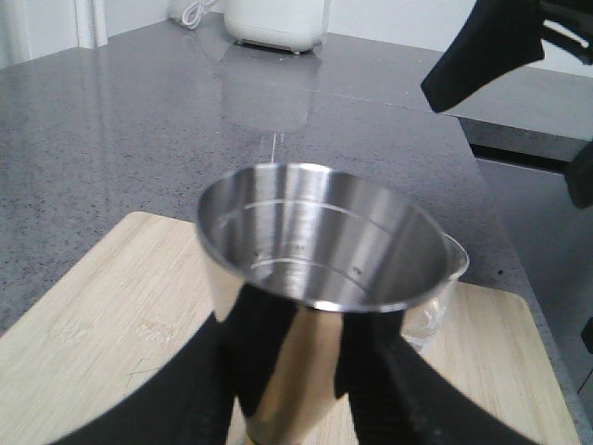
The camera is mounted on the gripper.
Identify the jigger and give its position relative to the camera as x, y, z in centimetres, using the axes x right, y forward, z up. 0.3, 10.7, -1.0
